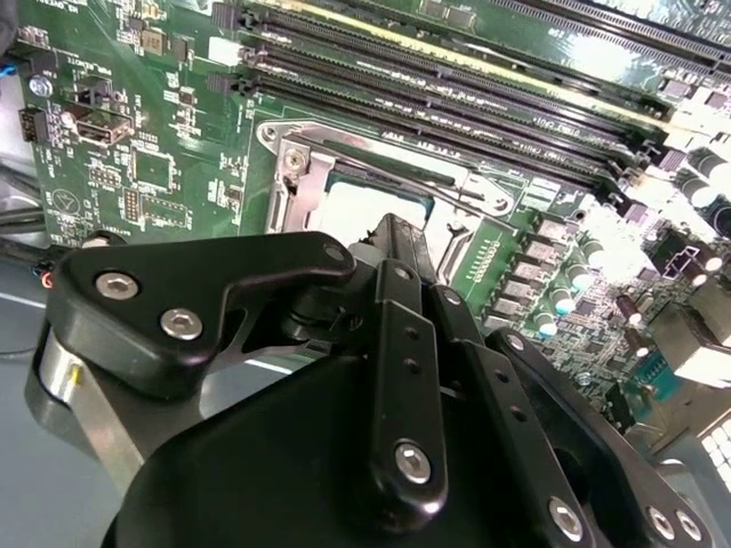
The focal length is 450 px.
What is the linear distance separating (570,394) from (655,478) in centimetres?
2.4

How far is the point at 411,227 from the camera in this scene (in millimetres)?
160

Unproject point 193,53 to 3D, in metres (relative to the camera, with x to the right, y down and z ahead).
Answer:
(-0.060, -0.077, 0.159)

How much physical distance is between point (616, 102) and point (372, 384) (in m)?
0.137

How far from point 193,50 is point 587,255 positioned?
16.9cm

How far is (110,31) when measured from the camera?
0.157 meters

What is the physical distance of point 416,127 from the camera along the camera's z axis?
6.43 inches

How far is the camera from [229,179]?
0.611 feet

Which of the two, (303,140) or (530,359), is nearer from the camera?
(530,359)

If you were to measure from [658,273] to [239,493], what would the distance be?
0.649 ft

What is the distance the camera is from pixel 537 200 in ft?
0.585

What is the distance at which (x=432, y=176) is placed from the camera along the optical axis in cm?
17.5

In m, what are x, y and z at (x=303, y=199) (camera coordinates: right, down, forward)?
(-0.024, -0.028, 0.180)

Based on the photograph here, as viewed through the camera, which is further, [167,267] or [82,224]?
[82,224]

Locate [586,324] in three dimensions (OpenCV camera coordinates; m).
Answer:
(0.105, 0.026, 0.212)

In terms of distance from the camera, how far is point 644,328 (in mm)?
209

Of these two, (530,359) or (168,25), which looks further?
(168,25)

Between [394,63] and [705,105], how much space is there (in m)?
0.107

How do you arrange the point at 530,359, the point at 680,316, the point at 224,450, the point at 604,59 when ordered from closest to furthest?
the point at 224,450 → the point at 530,359 → the point at 604,59 → the point at 680,316

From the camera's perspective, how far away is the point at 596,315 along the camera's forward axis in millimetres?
208

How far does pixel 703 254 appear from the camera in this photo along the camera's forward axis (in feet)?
0.579

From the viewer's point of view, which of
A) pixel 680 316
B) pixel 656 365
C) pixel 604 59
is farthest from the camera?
pixel 656 365

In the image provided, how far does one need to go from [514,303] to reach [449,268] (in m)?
0.034
